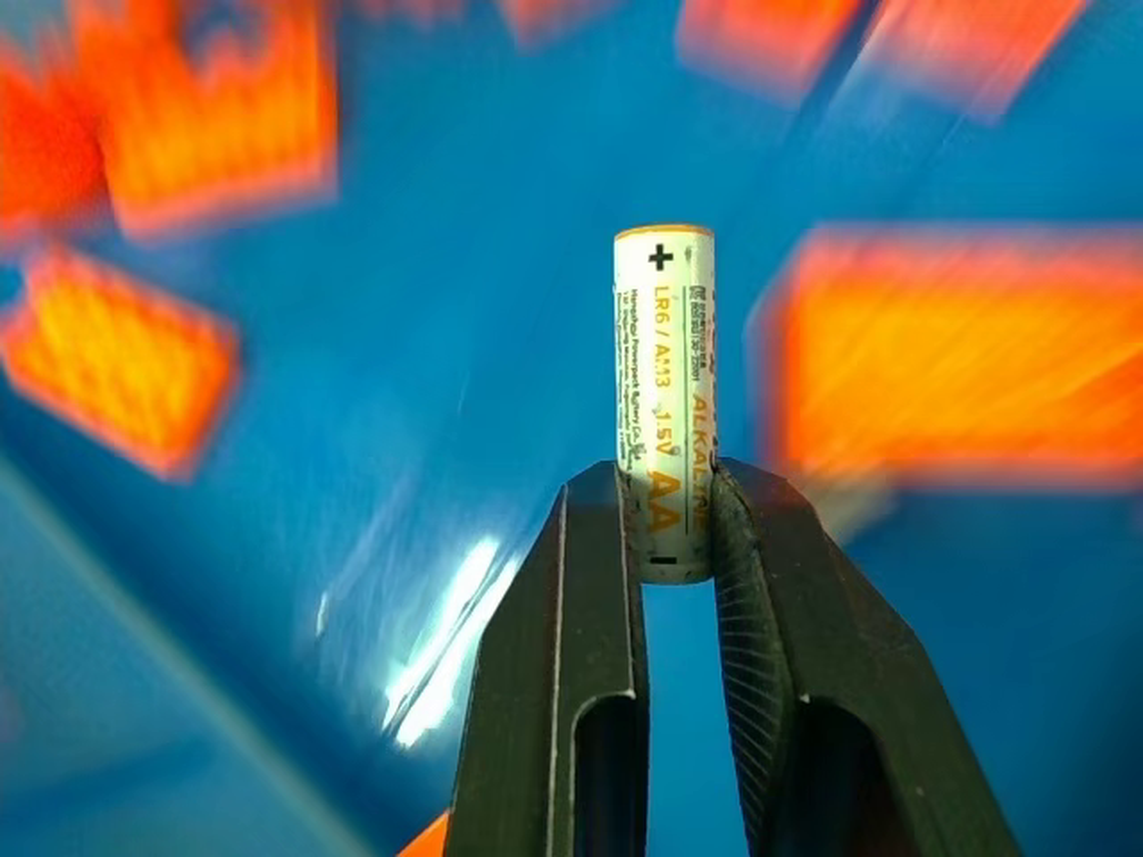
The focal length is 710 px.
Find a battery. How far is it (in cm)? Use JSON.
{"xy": [665, 263], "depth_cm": 8.9}
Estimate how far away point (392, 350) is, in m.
0.163
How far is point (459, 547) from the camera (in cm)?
15.0
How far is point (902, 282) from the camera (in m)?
0.131
